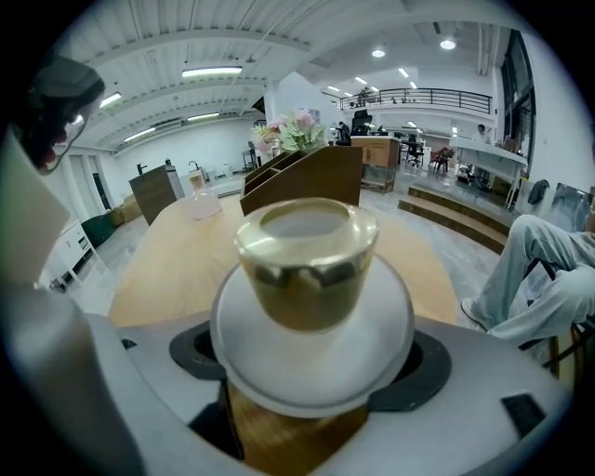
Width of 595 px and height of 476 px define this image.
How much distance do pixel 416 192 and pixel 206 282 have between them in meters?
1.997

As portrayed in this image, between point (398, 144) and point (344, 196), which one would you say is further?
point (398, 144)

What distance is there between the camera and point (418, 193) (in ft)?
4.316

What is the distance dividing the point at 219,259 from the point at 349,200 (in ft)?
0.646

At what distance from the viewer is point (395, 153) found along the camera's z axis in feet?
4.873

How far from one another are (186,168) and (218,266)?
21.157 feet

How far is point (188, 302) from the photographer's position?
116 mm

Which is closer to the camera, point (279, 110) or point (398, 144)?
point (398, 144)

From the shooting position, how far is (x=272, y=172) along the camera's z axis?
0.200 metres

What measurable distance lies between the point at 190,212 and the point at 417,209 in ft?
5.729

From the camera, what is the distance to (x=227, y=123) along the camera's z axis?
4301mm

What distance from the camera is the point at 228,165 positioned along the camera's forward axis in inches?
200.25

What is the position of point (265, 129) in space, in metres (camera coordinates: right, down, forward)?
(-0.076, -0.237, 0.255)

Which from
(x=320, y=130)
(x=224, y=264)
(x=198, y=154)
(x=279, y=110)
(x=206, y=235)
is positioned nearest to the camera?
(x=224, y=264)

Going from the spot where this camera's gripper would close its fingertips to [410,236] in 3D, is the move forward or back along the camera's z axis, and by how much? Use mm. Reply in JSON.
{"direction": "forward", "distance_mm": 68}

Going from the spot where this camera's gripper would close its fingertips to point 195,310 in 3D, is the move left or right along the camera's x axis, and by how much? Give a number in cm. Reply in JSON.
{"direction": "left", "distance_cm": 9.6}

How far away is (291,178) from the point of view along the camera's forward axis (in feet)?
0.489

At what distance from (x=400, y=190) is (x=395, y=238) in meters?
2.241

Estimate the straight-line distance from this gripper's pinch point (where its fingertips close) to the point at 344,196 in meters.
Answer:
0.150

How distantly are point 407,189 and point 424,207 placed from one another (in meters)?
0.773

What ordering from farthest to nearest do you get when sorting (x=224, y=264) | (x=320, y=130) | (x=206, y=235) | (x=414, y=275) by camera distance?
(x=320, y=130), (x=206, y=235), (x=224, y=264), (x=414, y=275)

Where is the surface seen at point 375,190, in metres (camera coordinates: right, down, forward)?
(1.133, -0.727, 1.905)

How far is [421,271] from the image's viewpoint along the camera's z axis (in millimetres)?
122

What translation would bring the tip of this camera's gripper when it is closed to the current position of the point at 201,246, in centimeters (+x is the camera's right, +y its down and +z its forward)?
(-15.8, -3.8, 9.8)

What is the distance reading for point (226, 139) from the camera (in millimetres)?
4602

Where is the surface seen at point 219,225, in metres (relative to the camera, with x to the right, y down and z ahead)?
(-0.165, -0.026, 0.264)

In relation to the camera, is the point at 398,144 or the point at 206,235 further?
the point at 398,144
